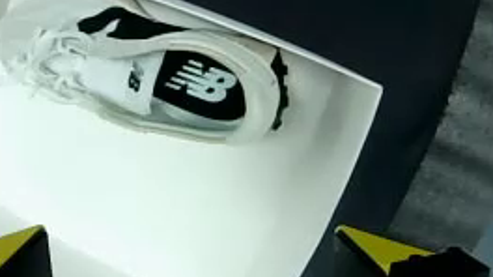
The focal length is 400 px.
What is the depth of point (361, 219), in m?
0.363
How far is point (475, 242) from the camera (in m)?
0.338
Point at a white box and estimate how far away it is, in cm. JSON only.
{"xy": [182, 238], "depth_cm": 40.1}
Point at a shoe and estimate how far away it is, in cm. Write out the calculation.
Pixel: (86, 47)
Endpoints: (121, 124), (156, 22)
Size in the image = sqrt((156 - 121)^2 + (124 - 22)^2) = 108 px
True size: about 8.8 cm
Depth = focal length * true size / size in the image = 400 * 8.8 / 108 = 32.6 cm
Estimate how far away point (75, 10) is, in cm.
35.1
